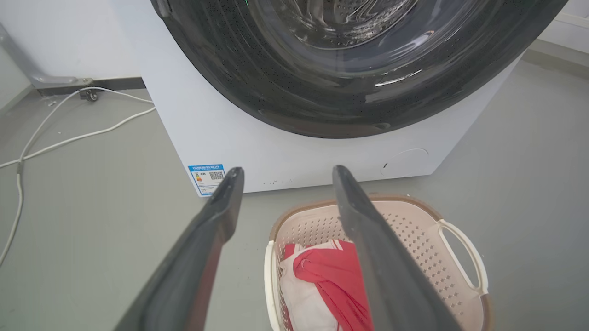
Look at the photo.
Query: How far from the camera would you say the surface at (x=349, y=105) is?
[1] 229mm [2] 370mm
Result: 2
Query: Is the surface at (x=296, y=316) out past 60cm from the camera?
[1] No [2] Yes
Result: 1
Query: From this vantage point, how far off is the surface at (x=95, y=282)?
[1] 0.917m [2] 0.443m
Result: 2
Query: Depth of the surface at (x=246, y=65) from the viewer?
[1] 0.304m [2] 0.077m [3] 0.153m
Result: 1
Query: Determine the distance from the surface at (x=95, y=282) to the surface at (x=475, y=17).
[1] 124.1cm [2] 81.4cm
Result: 2
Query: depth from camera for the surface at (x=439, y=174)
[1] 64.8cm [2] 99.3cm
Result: 1
